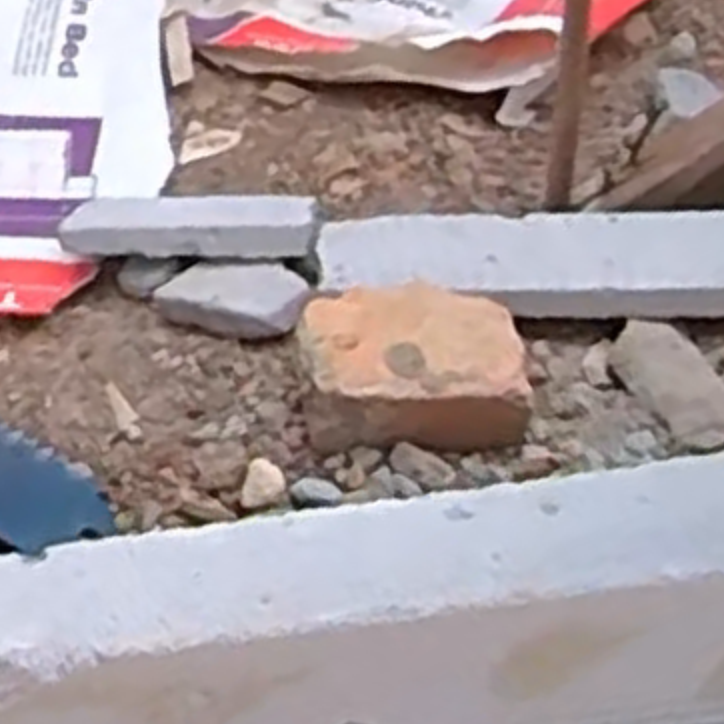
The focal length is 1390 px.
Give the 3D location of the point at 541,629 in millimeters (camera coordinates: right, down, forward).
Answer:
(53, 80, 432)

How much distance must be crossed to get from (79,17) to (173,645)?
2.169 ft

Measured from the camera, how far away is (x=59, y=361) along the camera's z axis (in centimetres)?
75.4

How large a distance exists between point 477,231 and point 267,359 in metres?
0.143

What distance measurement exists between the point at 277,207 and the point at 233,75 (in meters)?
0.210

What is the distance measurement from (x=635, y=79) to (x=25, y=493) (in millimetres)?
527

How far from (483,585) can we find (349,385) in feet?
0.794

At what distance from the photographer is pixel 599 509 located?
1.514 ft

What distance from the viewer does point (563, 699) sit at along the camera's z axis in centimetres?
45.7

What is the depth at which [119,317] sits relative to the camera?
0.780 metres

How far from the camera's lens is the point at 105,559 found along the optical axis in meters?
0.438

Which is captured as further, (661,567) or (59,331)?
(59,331)

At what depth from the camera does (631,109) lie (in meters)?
0.933

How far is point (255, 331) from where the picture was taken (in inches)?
29.57

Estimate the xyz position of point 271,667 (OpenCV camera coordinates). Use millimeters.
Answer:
(-28, 91, 420)

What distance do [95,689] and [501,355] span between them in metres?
0.322

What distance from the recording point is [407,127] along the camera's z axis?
3.035 ft

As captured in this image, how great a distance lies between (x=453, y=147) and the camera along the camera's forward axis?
35.76 inches

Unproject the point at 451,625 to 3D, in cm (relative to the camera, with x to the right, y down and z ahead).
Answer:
(2.6, 7.9, 42.9)
